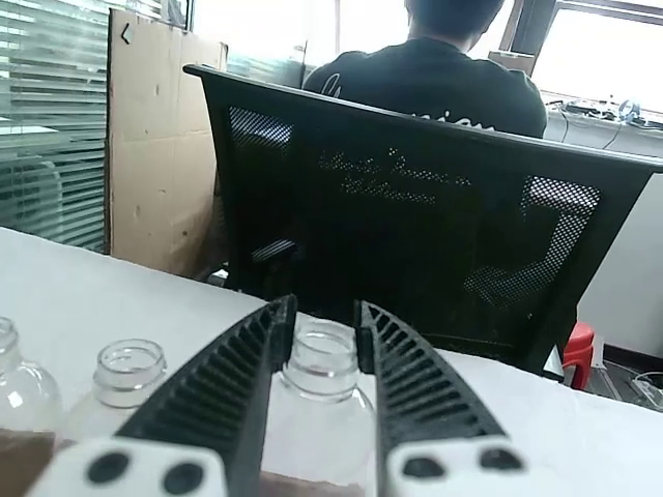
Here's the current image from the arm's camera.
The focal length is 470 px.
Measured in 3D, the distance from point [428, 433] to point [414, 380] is 1.7 centimeters.
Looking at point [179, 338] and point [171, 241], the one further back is point [171, 241].
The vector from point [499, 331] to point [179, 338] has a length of 39.5 centimeters.
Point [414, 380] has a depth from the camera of 10.0 centimeters.
